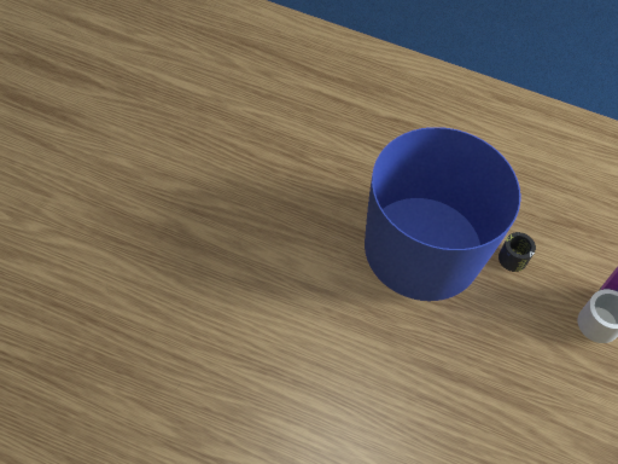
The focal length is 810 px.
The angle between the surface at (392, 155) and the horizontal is 87°.
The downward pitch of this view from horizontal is 58°.
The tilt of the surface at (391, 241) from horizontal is 87°.
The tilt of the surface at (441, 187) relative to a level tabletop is 85°.
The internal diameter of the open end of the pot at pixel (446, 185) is 0.15 meters.
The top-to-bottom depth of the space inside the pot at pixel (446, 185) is 0.12 meters.
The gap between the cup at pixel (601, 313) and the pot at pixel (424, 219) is 0.11 meters.
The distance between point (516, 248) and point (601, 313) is 0.11 meters.
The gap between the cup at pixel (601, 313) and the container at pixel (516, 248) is 0.07 meters.
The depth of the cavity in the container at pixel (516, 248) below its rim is 0.03 meters.
